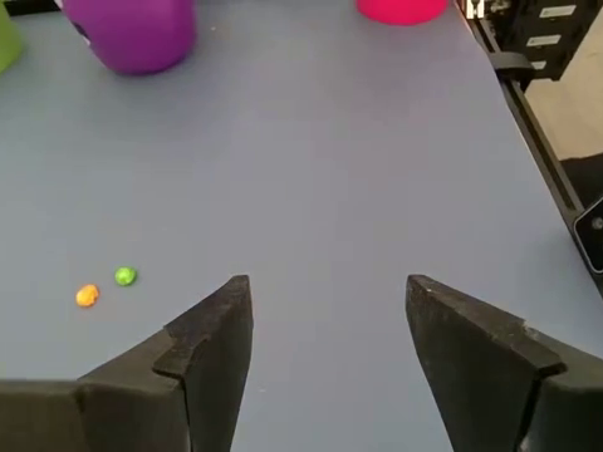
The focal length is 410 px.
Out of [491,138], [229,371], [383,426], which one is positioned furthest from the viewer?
[491,138]

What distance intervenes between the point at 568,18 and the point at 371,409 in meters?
0.61

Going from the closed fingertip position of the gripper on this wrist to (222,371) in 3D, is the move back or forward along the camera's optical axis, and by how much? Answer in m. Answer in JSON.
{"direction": "back", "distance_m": 0.031}

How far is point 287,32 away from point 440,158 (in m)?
0.24

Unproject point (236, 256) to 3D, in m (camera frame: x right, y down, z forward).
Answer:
(-0.050, 0.024, 0.312)

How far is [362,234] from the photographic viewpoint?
1.044 ft

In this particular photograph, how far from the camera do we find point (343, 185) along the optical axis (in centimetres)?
34.5

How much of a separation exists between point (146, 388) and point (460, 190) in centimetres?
32.4

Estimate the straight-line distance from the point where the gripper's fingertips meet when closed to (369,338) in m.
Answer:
0.18

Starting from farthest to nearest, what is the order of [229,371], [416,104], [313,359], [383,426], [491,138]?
[416,104]
[491,138]
[313,359]
[383,426]
[229,371]

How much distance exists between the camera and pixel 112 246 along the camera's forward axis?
0.32 m

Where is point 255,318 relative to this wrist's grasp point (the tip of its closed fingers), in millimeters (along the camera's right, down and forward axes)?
(-39, 45, 175)

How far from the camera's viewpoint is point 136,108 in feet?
1.35

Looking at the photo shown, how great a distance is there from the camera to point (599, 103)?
145.4 cm

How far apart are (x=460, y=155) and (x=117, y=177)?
305 mm

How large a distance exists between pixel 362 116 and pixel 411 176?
0.08m

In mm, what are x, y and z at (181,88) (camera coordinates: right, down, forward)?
(-127, -145, 426)

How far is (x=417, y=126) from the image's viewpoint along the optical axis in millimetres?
378

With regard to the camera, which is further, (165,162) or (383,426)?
(165,162)

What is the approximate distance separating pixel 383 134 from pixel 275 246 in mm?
149

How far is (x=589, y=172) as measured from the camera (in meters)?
0.60

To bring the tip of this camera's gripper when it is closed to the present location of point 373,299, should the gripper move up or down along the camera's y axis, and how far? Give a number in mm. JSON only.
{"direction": "down", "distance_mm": 32}

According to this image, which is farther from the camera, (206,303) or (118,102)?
(118,102)

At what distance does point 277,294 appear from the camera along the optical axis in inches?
11.59

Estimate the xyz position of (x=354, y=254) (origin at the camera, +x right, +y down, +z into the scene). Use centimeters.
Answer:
(4.0, 2.1, 30.9)

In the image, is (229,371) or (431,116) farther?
(431,116)

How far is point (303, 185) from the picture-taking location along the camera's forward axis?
0.35 meters
